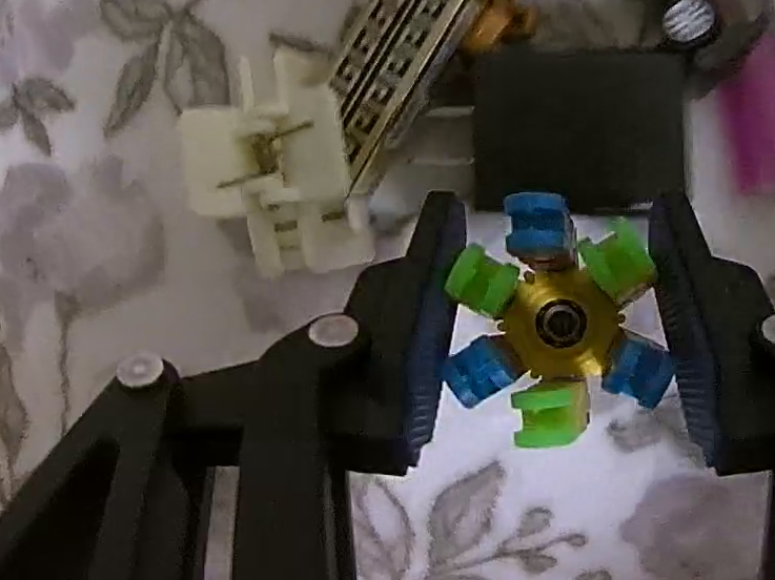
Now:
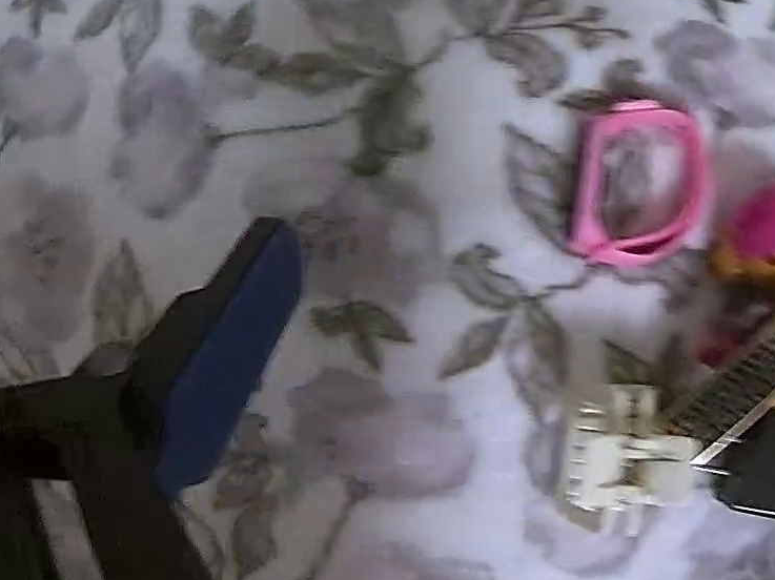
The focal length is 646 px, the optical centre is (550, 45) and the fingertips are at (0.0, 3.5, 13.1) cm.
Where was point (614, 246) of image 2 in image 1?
out of view
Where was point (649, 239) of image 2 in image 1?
out of view
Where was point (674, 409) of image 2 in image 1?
[331, 73]
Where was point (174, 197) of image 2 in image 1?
out of view
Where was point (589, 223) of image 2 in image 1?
out of view
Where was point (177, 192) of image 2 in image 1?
out of view
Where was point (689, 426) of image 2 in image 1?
[345, 86]
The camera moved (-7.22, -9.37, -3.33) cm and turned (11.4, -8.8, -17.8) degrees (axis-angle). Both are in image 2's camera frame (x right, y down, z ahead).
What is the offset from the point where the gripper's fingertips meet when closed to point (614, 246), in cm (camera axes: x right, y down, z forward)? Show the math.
Same point in image 1: out of view, so can't triangulate
Depth by eye ≈ 21.1 cm
Right of the camera ≈ 2.2 cm
Down from the camera ≈ 6.8 cm
Offset = (right, down, depth) − fingertips = (2.2, 6.8, 21.1) − (0.0, 3.5, 13.1) = (2.2, 3.3, 8.0) cm
Between the fingers? no
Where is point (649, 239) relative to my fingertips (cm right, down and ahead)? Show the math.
Same point in image 1: out of view, so can't triangulate
Depth by eye ≈ 21.6 cm
Right of the camera ≈ 3.5 cm
Down from the camera ≈ 6.7 cm
Offset = (right, down, depth) − fingertips = (3.5, 6.7, 21.6) − (0.0, 3.5, 13.1) = (3.5, 3.2, 8.5) cm
Between the fingers? no
